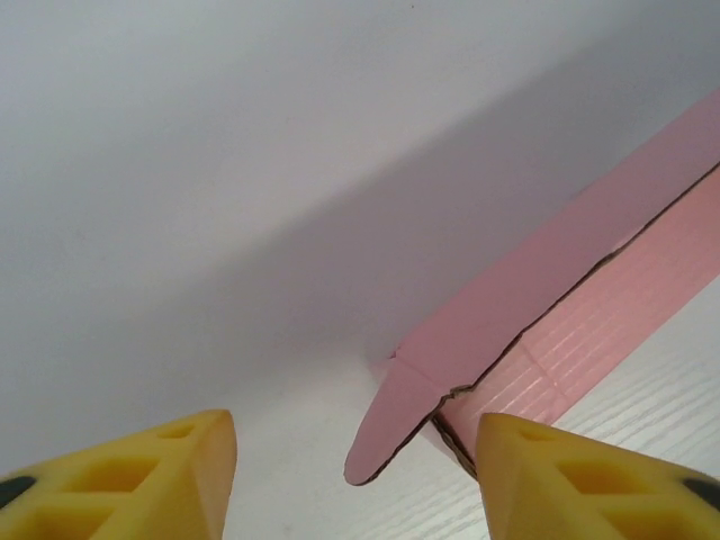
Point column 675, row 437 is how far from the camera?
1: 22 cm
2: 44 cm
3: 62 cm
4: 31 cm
1
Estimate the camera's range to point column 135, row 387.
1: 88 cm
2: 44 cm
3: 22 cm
3
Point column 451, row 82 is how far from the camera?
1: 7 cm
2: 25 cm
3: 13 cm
2
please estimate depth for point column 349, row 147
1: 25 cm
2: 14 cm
1
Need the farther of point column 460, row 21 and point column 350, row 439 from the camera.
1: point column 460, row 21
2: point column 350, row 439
1
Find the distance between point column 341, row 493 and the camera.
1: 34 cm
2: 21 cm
2
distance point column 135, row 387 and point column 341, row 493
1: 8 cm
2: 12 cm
2
